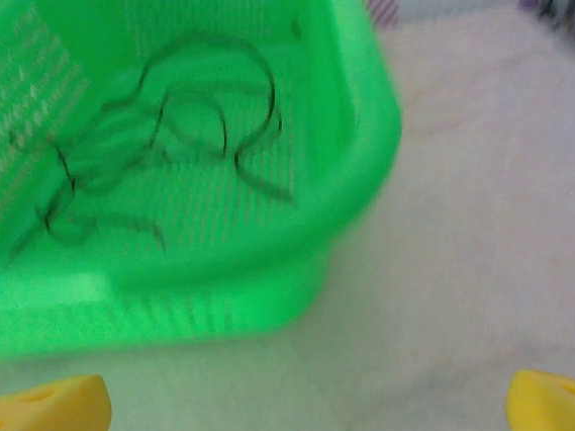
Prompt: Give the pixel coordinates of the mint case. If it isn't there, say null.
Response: null

Prompt: Give a pixel on the green basket, and its distance along the optical axis in meters. If it isn't there, say null.
Response: 371,121, 0.122 meters

